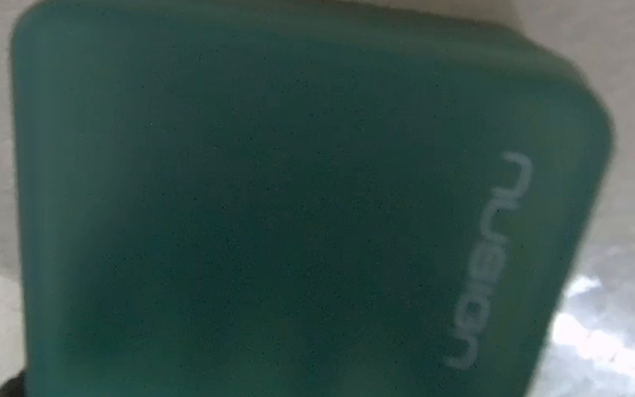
The surface at (626, 17) and the surface at (571, 378): distance?
A: 0.03 meters
B: 0.06 meters
C: 0.11 meters
D: 0.21 meters

B: 0.06 meters

Which object has the greater depth, the surface at (604, 293) or the surface at (626, 17)?
A: the surface at (626, 17)
B: the surface at (604, 293)

B: the surface at (604, 293)

Has the surface at (11, 229) got more than 0.2 meters of space between it and the camera?
A: No
B: Yes

A: No

Which one is closer to the lens, the surface at (628, 31) or the surface at (571, 378), in this image?
A: the surface at (571, 378)
B: the surface at (628, 31)

B: the surface at (628, 31)

Give me the range from the camera to the surface at (606, 335).
A: 0.05 meters
B: 0.07 meters
C: 0.10 meters
D: 0.03 meters

C: 0.10 meters

How far apart, point to point, are the surface at (606, 335) and the surface at (567, 293)? Roughly is fine.

0.01 meters

What's the camera's distance to the surface at (567, 293)?
A: 0.10 meters
B: 0.05 meters

A: 0.10 meters

Work out how far the surface at (11, 229) is from the surface at (604, 293).
A: 0.19 meters
B: 0.10 meters

B: 0.10 meters

